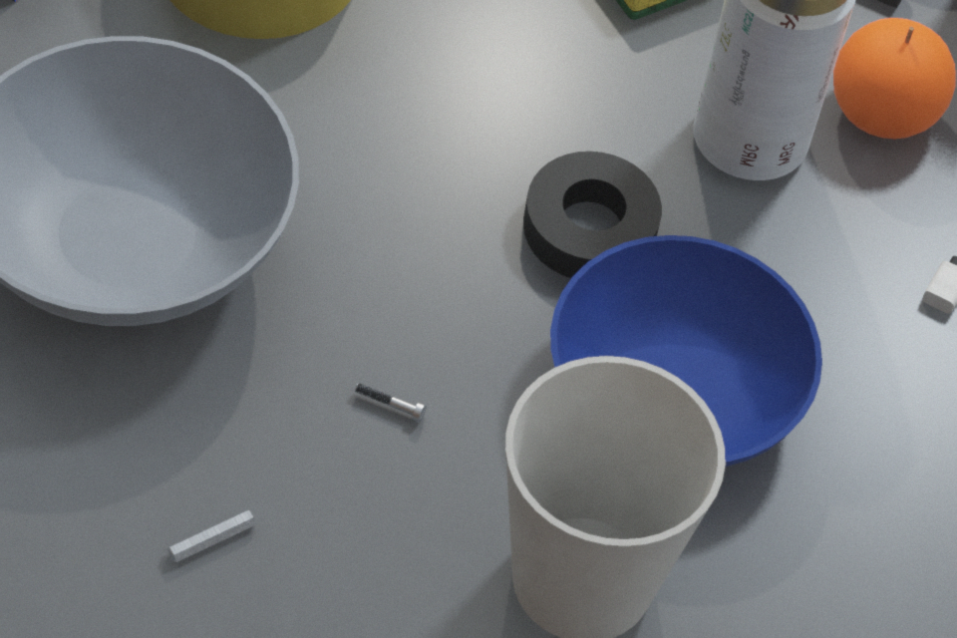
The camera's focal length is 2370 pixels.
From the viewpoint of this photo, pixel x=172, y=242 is 116 centimeters away.
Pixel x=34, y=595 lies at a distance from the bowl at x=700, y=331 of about 34 centimeters.
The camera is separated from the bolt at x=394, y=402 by 112 centimeters.
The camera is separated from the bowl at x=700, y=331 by 116 centimeters.
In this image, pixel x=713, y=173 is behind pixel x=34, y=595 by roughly 17 centimeters.
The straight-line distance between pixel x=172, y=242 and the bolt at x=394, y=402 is 14 centimeters.
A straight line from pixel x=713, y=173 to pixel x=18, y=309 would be 36 centimeters long.
